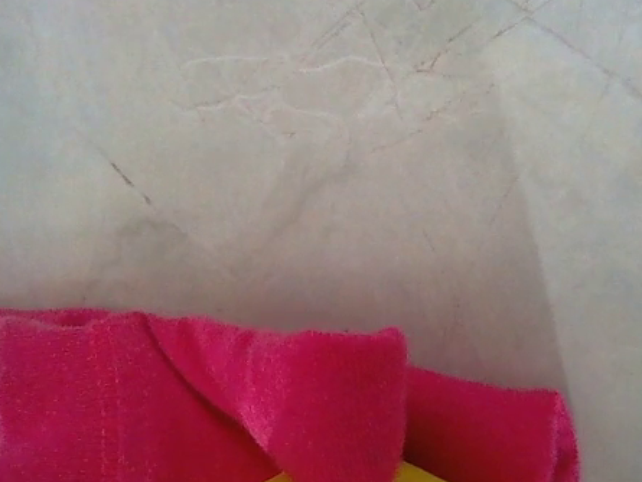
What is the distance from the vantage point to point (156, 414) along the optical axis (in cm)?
10.7

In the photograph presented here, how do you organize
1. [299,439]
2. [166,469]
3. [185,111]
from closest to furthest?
[299,439], [166,469], [185,111]

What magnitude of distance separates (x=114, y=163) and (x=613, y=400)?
12.5 cm

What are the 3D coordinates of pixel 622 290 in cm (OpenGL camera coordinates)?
(4.6, -0.7, -8.3)

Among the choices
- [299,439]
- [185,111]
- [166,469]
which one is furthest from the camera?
[185,111]

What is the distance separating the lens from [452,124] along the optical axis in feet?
0.32

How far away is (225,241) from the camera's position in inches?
5.08

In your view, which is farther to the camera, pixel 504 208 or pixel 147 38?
pixel 147 38

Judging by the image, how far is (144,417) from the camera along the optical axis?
10.7 centimetres

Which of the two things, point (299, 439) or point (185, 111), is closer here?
point (299, 439)

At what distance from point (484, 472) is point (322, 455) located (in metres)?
0.03

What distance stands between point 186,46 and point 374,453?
0.10 meters

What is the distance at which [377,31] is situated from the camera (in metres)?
0.10

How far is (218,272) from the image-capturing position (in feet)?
0.43

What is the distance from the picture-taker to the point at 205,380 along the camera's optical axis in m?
0.10

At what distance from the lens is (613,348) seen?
0.09 metres

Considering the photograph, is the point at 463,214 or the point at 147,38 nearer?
the point at 463,214

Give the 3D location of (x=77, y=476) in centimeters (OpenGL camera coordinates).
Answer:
(-4.8, -4.7, -11.1)

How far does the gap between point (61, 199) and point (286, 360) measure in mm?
108

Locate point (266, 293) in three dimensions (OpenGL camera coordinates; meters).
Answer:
(-0.012, -0.012, -0.124)

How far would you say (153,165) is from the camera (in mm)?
140

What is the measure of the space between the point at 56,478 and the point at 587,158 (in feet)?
0.38

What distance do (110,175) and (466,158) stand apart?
96mm
